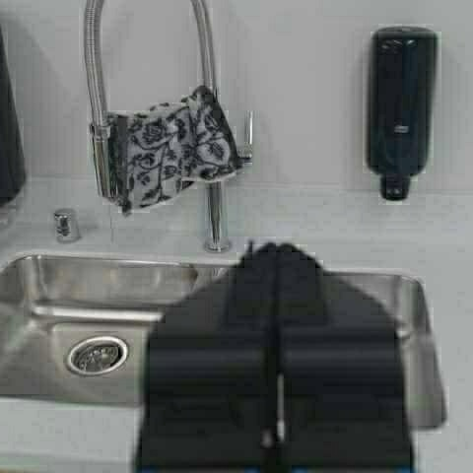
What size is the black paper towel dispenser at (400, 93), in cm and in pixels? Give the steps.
Actual size ≈ 28.5 cm
Endpoints: (391, 200), (406, 26)
Size in pixels = √((406 - 391)² + (200 - 26)²) = 175 px
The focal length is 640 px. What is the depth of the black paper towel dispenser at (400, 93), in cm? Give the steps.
Depth = focal length · actual size / size in pixels = 640 · 28.5 / 175 = 104.2 cm
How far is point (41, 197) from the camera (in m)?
1.218
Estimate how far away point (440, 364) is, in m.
0.875
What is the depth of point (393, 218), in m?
1.186
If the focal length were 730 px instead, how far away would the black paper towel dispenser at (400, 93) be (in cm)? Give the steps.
Depth = focal length · actual size / size in pixels = 730 · 28.5 / 175 = 118.9 cm
